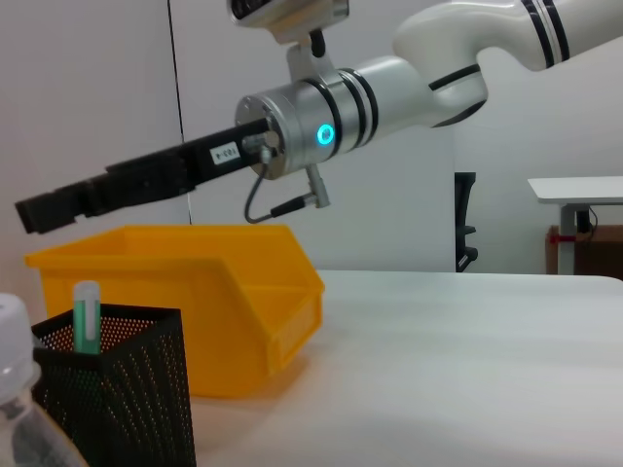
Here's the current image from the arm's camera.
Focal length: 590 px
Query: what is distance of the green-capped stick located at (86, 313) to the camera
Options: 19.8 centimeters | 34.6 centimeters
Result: 34.6 centimeters
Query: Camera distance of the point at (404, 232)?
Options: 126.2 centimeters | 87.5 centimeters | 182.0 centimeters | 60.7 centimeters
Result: 87.5 centimeters
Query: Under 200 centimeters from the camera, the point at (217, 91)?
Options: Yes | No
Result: Yes
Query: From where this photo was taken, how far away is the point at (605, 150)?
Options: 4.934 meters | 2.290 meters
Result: 2.290 meters
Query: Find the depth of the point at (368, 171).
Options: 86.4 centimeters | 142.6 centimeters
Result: 86.4 centimeters
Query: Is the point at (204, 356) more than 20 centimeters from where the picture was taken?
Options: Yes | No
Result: Yes
